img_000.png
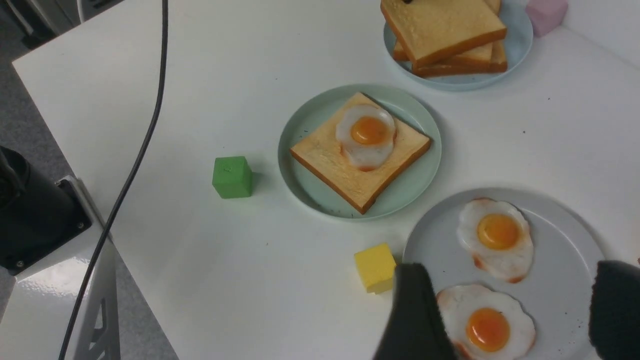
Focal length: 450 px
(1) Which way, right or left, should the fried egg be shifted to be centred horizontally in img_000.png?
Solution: left
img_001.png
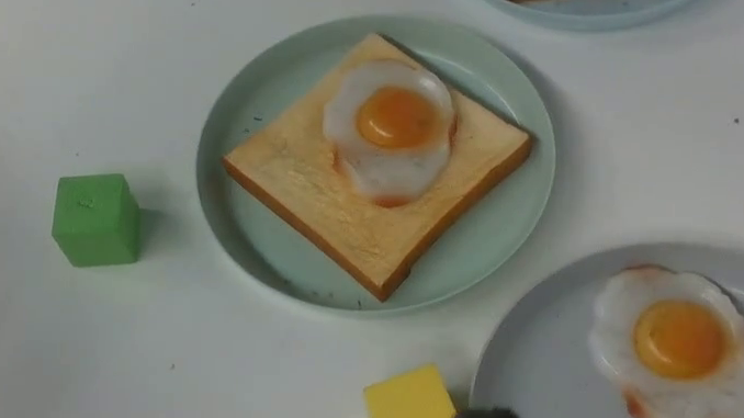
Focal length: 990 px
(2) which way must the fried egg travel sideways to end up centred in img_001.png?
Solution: left
